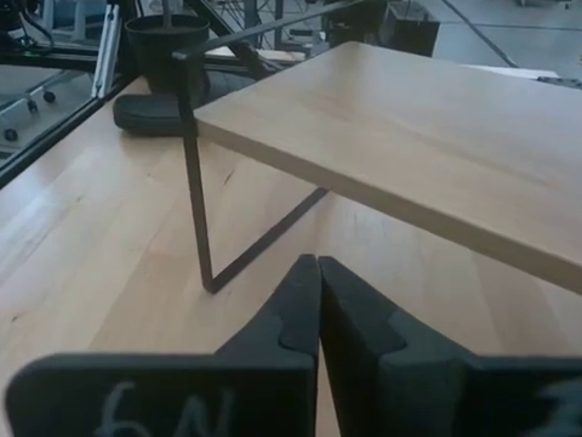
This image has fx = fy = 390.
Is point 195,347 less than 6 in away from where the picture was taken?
No
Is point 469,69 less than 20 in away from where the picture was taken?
Yes
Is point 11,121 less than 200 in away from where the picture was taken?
Yes
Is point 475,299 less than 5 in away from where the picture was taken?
No
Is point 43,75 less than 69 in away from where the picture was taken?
No
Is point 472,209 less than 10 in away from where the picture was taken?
Yes
